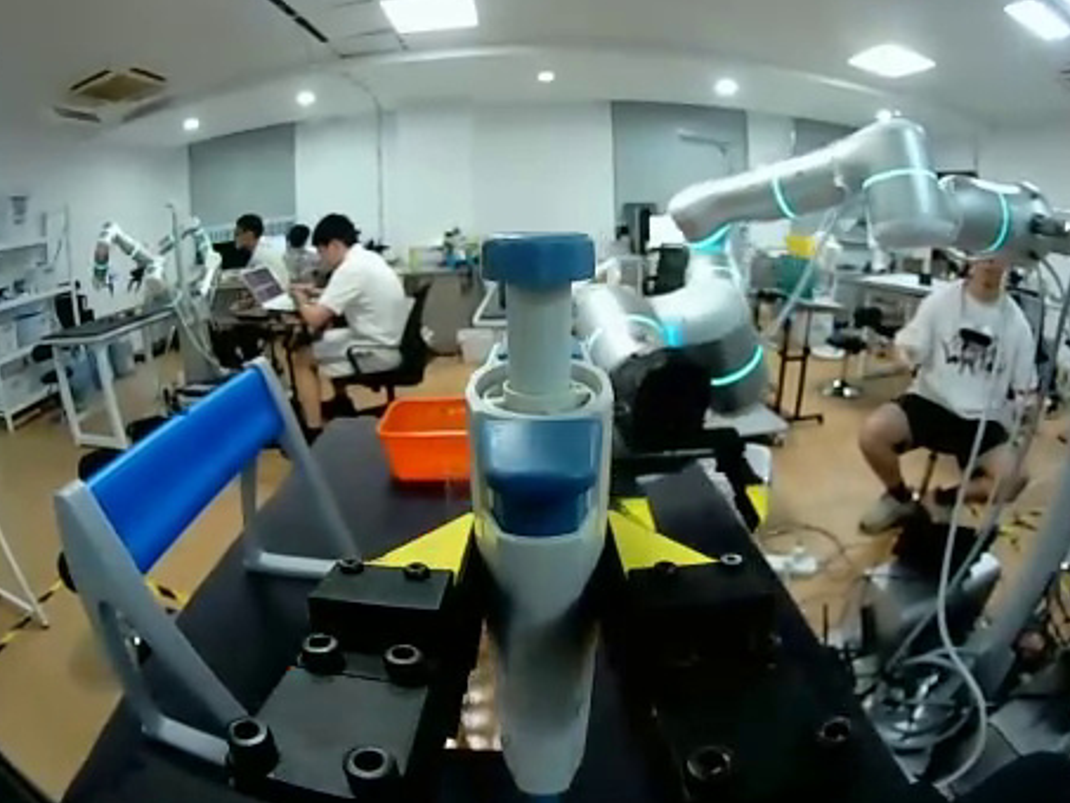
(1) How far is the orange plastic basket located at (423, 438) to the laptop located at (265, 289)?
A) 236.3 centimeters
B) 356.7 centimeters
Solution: A)
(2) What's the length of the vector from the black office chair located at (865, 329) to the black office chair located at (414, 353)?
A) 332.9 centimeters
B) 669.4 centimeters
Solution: A)
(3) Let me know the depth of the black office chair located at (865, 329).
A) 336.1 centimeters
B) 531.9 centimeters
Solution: A)
